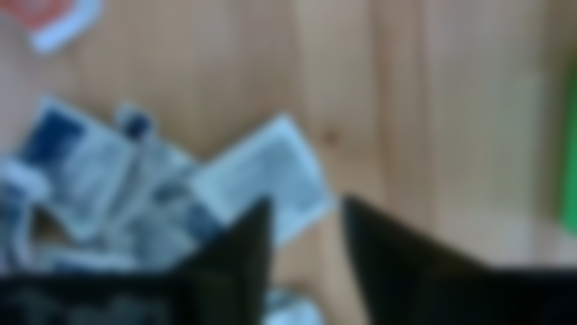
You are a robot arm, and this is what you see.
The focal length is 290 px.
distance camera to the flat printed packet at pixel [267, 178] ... 13.1 centimetres
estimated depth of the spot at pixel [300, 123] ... 13.0 centimetres
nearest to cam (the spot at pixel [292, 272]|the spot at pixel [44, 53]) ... the spot at pixel [44, 53]
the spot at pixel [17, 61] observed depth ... 11.2 centimetres
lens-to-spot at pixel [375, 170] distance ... 13.8 centimetres
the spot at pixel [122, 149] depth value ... 11.1 centimetres
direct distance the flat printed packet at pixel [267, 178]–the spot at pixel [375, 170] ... 5.1 centimetres
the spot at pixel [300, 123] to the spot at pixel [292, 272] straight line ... 7.4 centimetres
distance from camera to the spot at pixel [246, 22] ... 11.9 centimetres
